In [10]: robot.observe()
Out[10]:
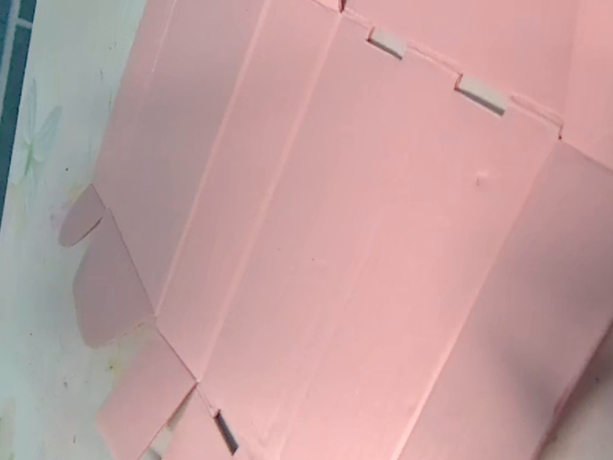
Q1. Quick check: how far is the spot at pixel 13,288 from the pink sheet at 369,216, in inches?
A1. 16.0 in.

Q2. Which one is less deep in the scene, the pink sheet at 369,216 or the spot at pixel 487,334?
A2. The spot at pixel 487,334.

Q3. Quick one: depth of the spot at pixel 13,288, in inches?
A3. 19.9 in.

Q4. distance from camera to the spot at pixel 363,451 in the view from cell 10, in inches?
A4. 6.6 in.

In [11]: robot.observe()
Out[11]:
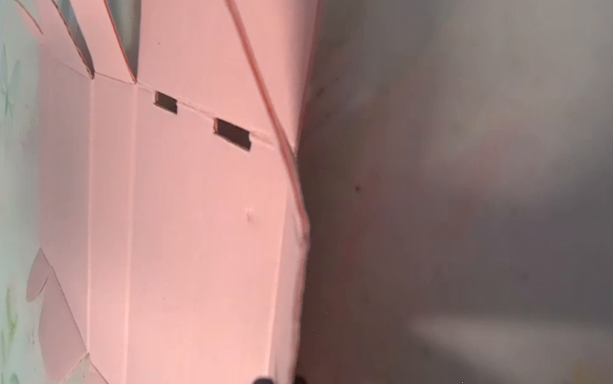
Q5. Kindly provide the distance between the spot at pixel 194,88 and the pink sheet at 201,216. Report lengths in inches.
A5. 1.6 in.

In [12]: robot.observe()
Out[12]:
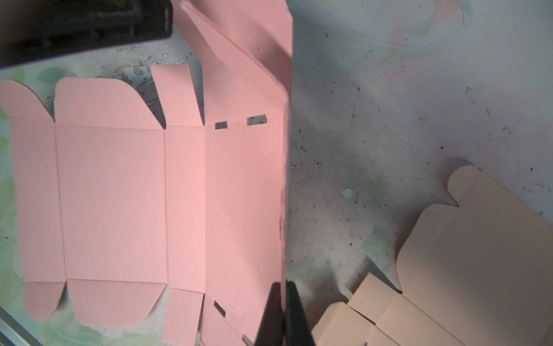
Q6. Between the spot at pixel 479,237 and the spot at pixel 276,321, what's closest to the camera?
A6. The spot at pixel 276,321.

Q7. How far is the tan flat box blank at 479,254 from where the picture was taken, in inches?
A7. 7.8 in.

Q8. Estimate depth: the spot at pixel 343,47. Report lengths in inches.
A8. 8.0 in.

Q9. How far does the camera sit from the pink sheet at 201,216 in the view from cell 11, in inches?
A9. 5.6 in.

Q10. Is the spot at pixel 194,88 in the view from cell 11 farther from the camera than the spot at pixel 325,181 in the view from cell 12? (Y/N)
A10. N.

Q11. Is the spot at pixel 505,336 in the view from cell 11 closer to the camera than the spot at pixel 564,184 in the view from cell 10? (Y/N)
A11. Y.

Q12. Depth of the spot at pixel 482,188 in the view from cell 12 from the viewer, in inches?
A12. 7.9 in.

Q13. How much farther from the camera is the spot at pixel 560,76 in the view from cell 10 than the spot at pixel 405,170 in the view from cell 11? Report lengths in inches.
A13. 1.0 in.

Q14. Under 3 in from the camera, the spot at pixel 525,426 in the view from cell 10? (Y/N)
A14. N.

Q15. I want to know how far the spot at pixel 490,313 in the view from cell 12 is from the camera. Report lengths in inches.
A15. 7.8 in.

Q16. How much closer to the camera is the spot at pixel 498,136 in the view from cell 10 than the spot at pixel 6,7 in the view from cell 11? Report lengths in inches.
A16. 11.9 in.

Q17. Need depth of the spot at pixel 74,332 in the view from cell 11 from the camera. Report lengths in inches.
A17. 10.5 in.

